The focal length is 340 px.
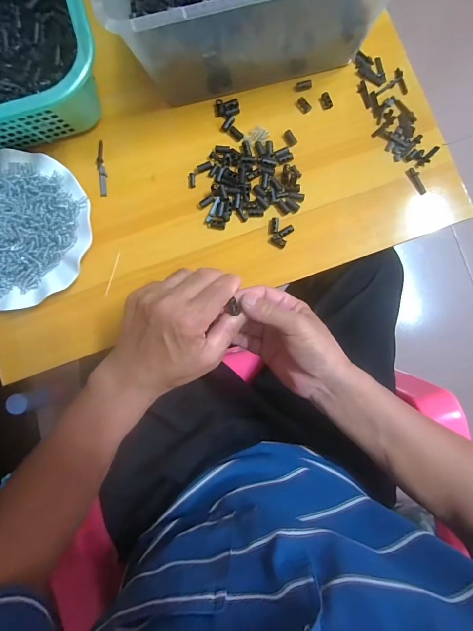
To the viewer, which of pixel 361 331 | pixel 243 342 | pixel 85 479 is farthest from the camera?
pixel 361 331

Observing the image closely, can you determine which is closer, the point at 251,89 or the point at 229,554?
the point at 229,554

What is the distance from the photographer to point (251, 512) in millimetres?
324

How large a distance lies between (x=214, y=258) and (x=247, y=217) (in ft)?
0.212

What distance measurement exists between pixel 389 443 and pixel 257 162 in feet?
1.118

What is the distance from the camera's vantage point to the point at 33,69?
0.382m

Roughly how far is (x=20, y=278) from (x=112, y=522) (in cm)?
31.7

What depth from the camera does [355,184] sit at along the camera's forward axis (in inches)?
15.67

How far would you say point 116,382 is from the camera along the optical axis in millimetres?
308

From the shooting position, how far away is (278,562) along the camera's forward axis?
0.262 metres

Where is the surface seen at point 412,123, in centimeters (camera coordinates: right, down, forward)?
(22.0, -24.0, 39.0)

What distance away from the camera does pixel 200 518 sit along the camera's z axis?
35.3 centimetres

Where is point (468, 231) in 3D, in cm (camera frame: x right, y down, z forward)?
(115.6, -41.7, 156.7)

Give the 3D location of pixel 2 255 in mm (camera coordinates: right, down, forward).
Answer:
(-264, -70, 399)

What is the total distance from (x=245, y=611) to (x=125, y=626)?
8.2 cm

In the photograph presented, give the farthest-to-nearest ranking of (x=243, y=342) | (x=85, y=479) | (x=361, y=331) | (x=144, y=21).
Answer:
1. (x=361, y=331)
2. (x=243, y=342)
3. (x=85, y=479)
4. (x=144, y=21)

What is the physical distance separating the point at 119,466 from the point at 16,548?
14.1 cm

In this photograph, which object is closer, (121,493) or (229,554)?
(229,554)

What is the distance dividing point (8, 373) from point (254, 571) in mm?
343

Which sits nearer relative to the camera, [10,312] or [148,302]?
[148,302]

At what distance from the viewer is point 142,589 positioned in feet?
0.901

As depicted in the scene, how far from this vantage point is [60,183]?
402 mm

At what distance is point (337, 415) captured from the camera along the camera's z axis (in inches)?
12.86
